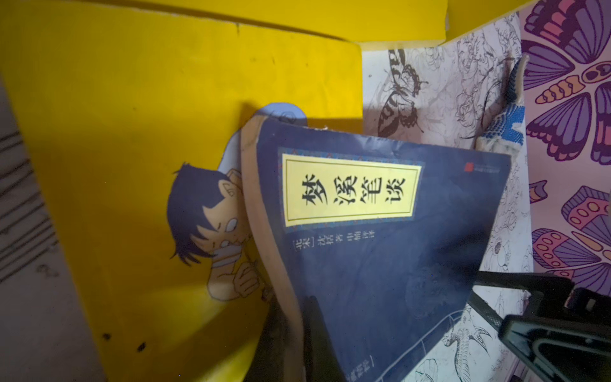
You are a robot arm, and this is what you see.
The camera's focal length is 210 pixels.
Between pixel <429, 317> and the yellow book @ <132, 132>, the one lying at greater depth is pixel <429, 317>.
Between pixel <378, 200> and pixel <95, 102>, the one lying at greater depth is pixel <378, 200>.
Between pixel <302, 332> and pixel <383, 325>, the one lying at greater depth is pixel <383, 325>.
